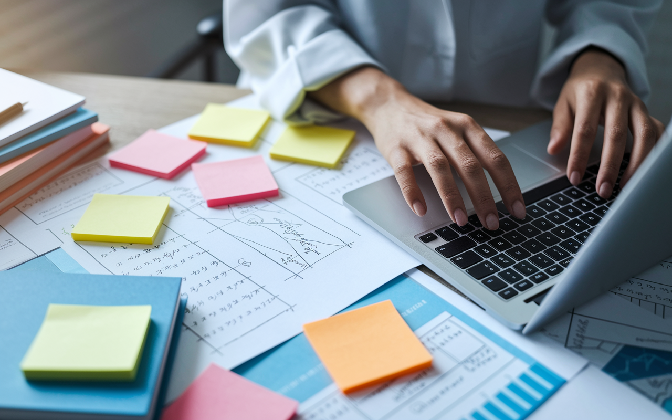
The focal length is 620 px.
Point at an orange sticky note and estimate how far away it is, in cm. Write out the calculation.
Position in the image: (366, 346)
Opposite edges: (308, 340), (428, 352)
Size in the image = √((428 - 308)² + (352 - 340)²) = 121 px
Real size ≈ 7.9 cm
Depth = focal length · real size / size in the image = 620 · 7.9 / 121 = 40.5 cm
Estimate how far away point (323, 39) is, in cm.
66.2
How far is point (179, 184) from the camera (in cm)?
56.7
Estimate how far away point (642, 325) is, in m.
0.425
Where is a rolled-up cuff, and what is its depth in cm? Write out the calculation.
Position in the image: (311, 76)
Opposite edges: (268, 110), (354, 42)
Size in the image = √((354 - 268)² + (110 - 42)²) = 110 px
Real size ≈ 11.8 cm
Depth = focal length · real size / size in the image = 620 · 11.8 / 110 = 66.5 cm
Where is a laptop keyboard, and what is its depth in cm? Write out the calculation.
Position in the image: (526, 237)
Opposite edges: (458, 266), (619, 190)
Size in the image = √((619 - 458)² + (266 - 190)²) = 178 px
Real size ≈ 14.0 cm
Depth = focal length · real size / size in the image = 620 · 14.0 / 178 = 48.8 cm
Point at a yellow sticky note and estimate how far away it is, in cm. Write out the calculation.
Position in the image: (88, 343)
Opposite edges: (23, 357), (147, 331)
Size in the image = √((147 - 23)² + (357 - 331)²) = 127 px
Real size ≈ 7.6 cm
Depth = focal length · real size / size in the image = 620 · 7.6 / 127 = 37.1 cm
